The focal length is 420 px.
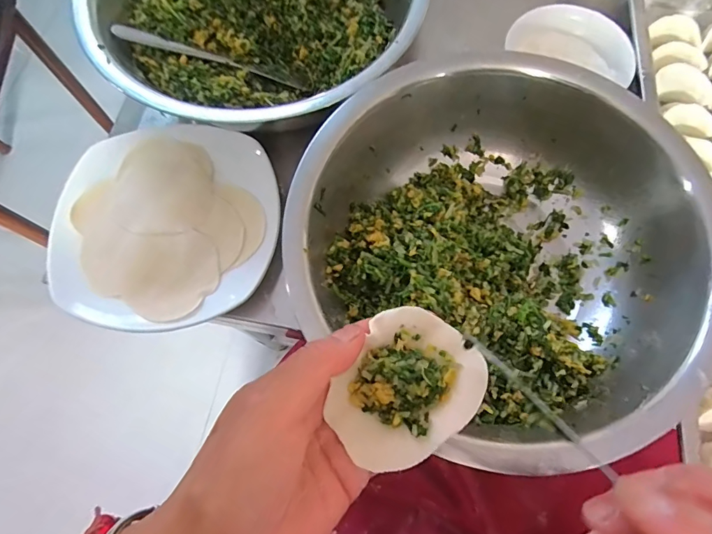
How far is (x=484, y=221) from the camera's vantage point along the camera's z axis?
347 millimetres

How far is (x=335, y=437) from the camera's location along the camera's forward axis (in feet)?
0.675

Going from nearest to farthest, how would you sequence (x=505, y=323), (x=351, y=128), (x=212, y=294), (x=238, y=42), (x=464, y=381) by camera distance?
(x=464, y=381) < (x=505, y=323) < (x=351, y=128) < (x=212, y=294) < (x=238, y=42)

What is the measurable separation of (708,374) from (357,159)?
26.8 centimetres

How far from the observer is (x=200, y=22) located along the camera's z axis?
38.9cm

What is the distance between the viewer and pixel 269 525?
6.45 inches

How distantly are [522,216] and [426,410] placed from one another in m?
0.222

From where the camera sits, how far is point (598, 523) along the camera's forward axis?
13.9cm

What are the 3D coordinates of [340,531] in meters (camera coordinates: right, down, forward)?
(-0.012, 0.219, 0.350)

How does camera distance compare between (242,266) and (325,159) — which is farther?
(242,266)

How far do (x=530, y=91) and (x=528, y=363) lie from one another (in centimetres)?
20.8

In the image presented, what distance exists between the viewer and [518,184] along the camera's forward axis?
0.356m

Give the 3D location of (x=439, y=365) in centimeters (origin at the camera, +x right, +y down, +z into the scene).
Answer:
(4.4, 5.1, 21.7)

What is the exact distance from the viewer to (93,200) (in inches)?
14.28

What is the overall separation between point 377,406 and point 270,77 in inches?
12.90

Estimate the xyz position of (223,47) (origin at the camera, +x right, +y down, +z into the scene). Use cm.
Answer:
(-12.1, -20.2, 39.6)

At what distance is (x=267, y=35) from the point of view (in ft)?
1.333

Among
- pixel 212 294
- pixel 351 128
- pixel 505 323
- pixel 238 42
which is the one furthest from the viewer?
pixel 238 42

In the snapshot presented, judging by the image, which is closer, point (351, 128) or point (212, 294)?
point (351, 128)

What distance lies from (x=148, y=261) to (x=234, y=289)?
70 mm

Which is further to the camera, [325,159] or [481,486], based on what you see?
[481,486]

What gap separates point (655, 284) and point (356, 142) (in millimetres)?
243

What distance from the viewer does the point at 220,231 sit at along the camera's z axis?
0.353 meters
